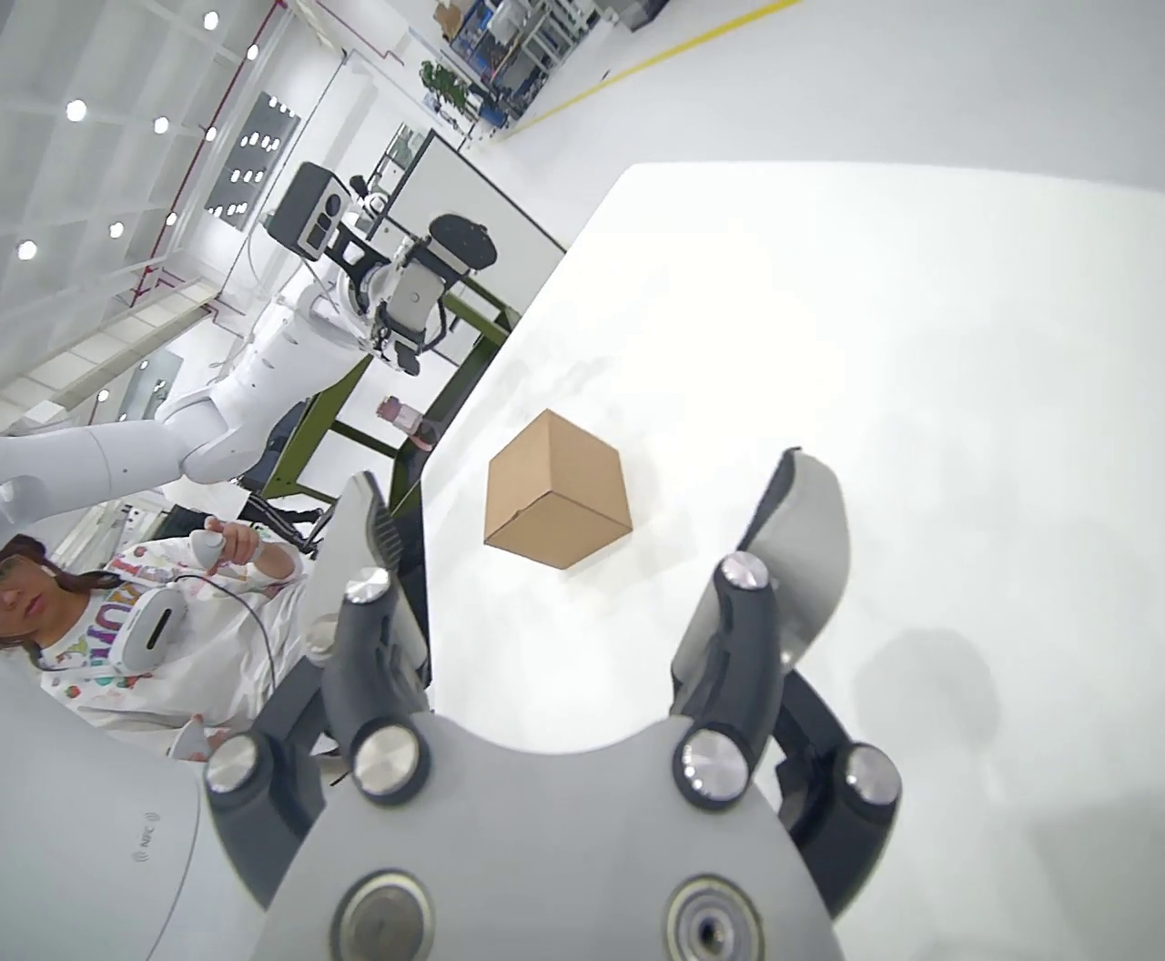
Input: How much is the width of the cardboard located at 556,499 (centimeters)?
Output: 12.1
